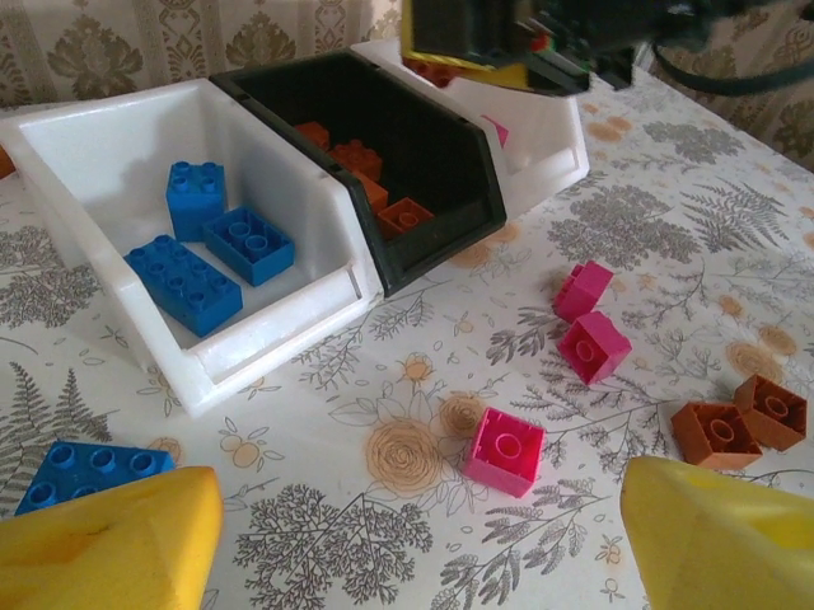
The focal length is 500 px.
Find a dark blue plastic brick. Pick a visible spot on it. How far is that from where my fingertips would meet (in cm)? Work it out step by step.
Where the fingertips would meet: pixel (420, 486), depth ≈ 9.4 cm
Dark blue plastic brick: pixel (256, 248), depth ≈ 29.8 cm
Forward = object depth - fingertip depth = 29.8 - 9.4 = 20.4 cm
Right of the fingertips ≈ -9.5 cm
Down from the fingertips ≈ -6.9 cm
Total distance = sqrt(forward^2 + right^2 + down^2) = sqrt(20.4^2 + (-9.5)^2 + (-6.9)^2) = 23.5 cm
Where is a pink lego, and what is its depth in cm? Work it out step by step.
Pixel: (506, 445)
Opposite edges: (494, 487), (520, 419)
Apparent span = sqrt((520 - 494)^2 + (487 - 419)^2) = 73 px
True span ≈ 3.6 cm
Depth = focal length * true span / apparent span = 500 * 3.6 / 73 = 24.7 cm
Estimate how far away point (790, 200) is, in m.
0.51
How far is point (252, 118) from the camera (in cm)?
29.4
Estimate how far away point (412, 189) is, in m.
0.39
